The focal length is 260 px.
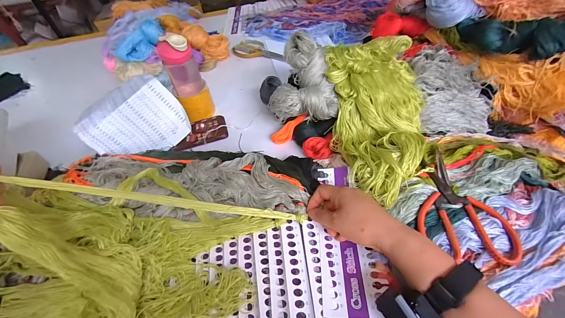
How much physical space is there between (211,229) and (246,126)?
296mm

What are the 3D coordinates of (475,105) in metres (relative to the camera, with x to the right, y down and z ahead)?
(0.386, -0.108, 0.512)

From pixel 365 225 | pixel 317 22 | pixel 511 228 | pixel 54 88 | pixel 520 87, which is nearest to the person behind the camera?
pixel 365 225

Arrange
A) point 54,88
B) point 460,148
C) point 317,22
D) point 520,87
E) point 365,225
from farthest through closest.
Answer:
1. point 54,88
2. point 317,22
3. point 520,87
4. point 460,148
5. point 365,225

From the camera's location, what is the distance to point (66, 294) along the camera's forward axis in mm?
355

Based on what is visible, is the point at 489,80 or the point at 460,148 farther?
the point at 489,80

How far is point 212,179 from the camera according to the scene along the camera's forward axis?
435 mm

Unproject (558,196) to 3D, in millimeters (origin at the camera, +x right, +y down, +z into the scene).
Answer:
(408, 56, 377)

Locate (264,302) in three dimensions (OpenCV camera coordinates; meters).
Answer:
(-0.022, 0.182, 0.323)

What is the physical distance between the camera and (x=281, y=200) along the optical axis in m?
0.412

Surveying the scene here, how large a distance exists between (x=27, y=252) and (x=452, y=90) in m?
0.717

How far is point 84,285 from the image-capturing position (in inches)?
11.73

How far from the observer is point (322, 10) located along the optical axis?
0.954m

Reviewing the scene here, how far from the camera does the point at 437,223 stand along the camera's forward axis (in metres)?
0.371

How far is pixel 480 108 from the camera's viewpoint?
51.1 cm

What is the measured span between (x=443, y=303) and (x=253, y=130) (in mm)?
471

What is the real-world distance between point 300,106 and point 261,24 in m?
0.583

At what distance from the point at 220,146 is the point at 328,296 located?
37.9 cm

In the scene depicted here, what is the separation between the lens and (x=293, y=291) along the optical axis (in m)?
0.326

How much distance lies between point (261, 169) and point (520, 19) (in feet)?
1.985

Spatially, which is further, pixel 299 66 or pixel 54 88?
pixel 54 88

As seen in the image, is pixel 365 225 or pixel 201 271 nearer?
pixel 365 225

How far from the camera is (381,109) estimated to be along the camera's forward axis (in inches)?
18.28
